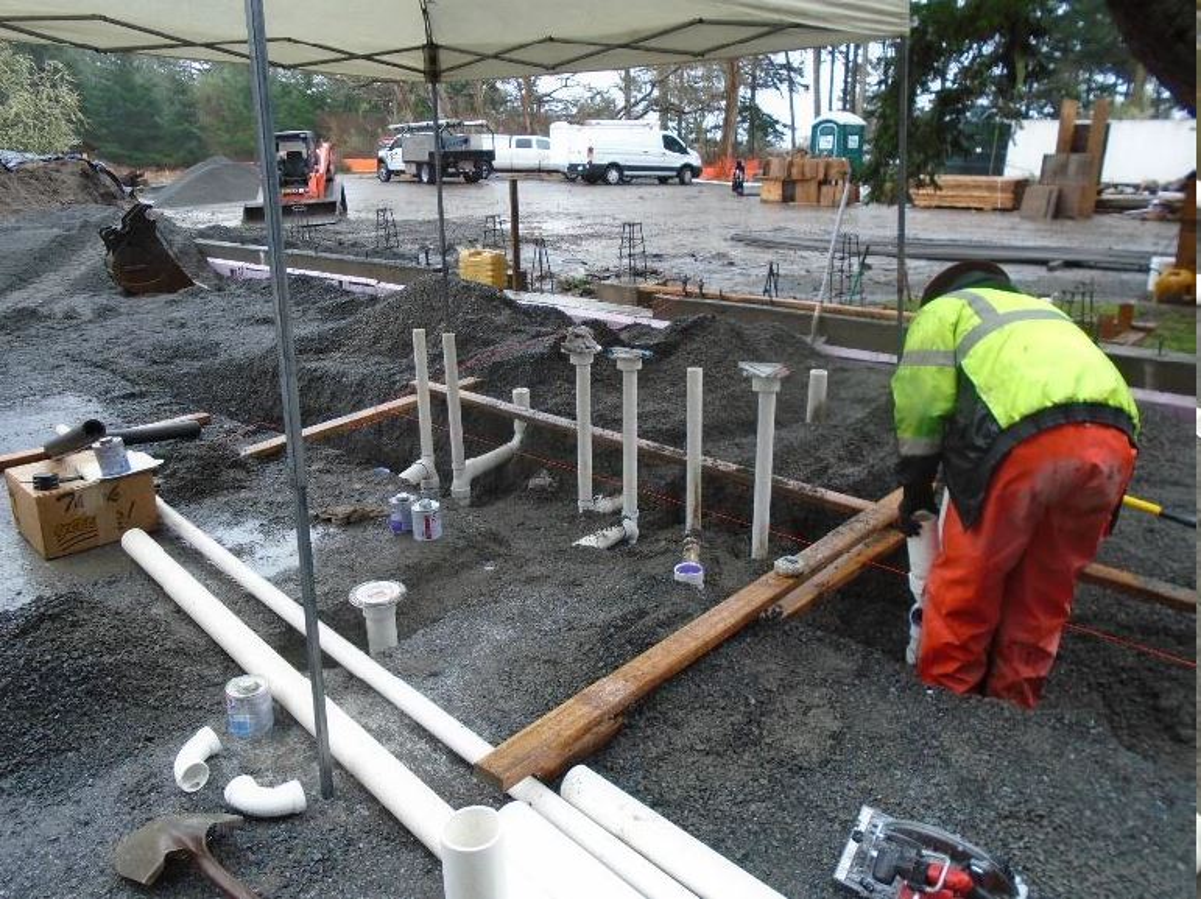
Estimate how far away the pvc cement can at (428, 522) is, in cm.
442.6
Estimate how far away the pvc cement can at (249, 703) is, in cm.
275.6
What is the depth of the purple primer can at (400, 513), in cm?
452.7
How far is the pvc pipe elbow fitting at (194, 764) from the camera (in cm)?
254.9
